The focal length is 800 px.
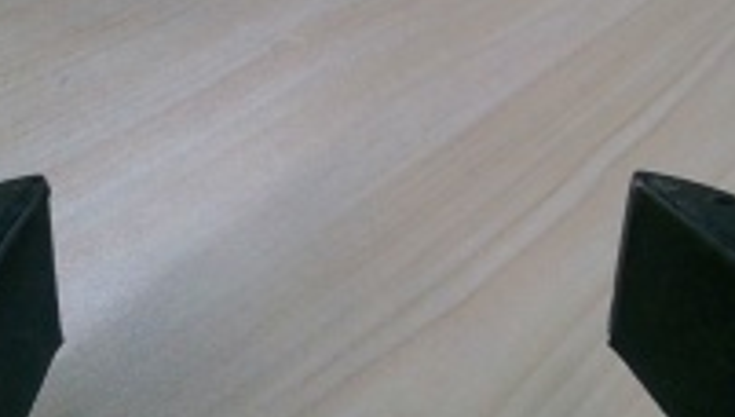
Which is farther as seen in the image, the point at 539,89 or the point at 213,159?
the point at 539,89

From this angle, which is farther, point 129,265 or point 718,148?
point 718,148

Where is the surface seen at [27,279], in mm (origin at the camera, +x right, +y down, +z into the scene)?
(-38, 8, 84)

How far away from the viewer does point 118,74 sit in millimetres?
152

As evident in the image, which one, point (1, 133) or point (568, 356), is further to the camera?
point (568, 356)

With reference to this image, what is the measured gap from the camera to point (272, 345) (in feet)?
0.463

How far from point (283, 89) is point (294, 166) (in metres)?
0.018

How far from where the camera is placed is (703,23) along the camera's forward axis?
0.226 m

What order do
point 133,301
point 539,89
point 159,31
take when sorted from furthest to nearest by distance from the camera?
point 539,89
point 159,31
point 133,301

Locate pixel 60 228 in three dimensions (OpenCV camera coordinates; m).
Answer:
(-0.054, 0.004, 0.135)

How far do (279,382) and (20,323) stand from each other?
63 mm

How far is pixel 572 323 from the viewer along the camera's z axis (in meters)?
0.166

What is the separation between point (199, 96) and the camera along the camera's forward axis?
157 mm

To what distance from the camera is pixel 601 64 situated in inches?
8.03

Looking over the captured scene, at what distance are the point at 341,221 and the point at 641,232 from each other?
7.1 cm

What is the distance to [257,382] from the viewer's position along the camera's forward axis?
13.7cm

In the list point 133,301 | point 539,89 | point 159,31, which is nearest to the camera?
point 133,301

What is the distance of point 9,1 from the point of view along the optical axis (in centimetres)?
14.9

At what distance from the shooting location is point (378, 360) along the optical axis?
0.484 feet

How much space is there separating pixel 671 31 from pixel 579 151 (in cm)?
5.6

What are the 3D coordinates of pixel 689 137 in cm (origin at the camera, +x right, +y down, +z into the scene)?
(7.7, -1.8, 20.3)

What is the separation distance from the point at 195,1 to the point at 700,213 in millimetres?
114
